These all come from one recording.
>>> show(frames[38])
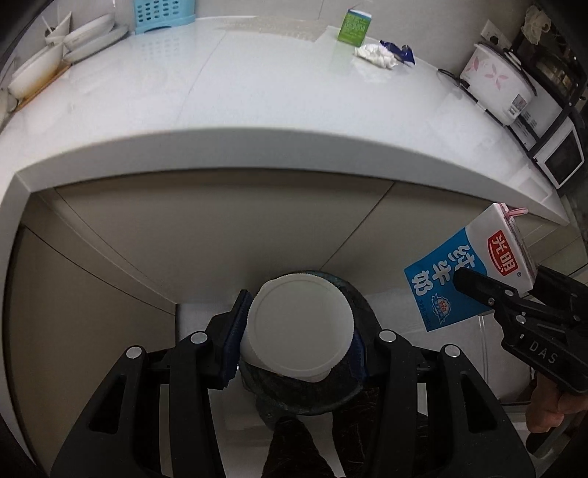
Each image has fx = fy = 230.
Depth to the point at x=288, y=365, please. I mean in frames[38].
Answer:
~0.066 m
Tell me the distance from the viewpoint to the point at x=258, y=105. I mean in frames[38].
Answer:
~0.140 m
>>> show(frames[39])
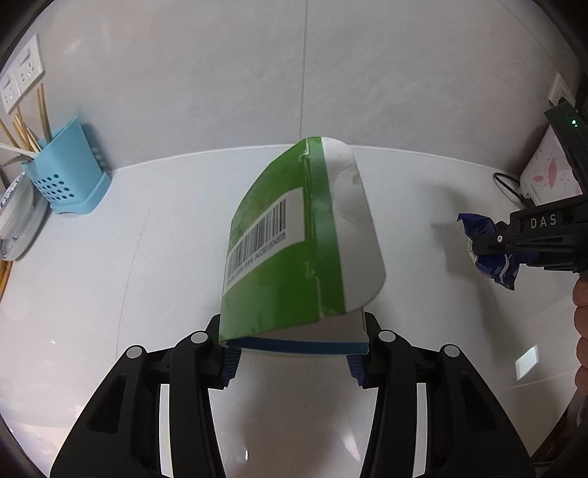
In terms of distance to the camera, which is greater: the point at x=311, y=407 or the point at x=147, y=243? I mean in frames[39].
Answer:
the point at x=147, y=243
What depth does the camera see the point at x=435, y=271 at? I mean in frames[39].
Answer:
~0.203 m
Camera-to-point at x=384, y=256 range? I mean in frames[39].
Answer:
~0.212 m
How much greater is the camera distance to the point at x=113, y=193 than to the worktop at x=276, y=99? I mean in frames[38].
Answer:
~0.028 m
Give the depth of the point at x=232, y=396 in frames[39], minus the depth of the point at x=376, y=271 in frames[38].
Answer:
-0.403 m
